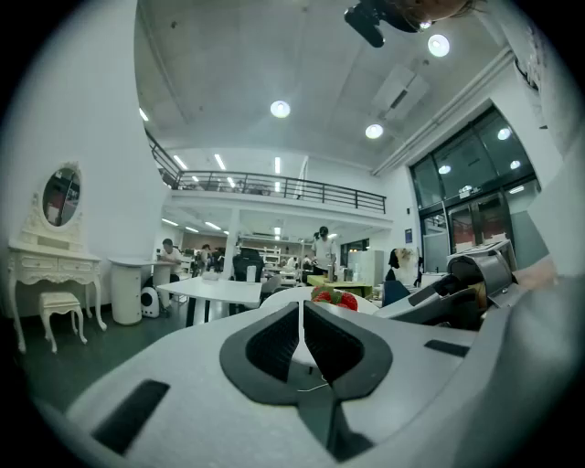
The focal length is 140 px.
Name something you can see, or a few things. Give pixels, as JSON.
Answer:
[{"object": "strawberries", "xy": [334, 296]}]

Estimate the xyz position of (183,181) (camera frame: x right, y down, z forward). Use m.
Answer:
(-4.231, -1.977, 4.141)

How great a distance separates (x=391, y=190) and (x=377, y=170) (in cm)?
105.5

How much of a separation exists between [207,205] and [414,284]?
689.3cm

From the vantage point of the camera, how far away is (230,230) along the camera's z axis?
12.605 feet

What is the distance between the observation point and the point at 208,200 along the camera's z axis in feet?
12.980

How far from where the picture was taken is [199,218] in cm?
555.3

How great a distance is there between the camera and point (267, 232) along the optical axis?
20.725ft

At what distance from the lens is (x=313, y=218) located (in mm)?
4838

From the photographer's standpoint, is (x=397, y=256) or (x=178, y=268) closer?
(x=178, y=268)

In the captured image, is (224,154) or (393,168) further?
(224,154)

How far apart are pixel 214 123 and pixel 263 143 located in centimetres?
224.8

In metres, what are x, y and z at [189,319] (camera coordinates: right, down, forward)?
(-0.814, 0.651, 0.799)

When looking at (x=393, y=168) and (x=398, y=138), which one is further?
(x=393, y=168)

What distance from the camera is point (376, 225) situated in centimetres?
473.2

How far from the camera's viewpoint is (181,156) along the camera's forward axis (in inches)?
219.66

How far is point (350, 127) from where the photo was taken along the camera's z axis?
4433mm

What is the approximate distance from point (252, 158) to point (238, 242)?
15.177ft
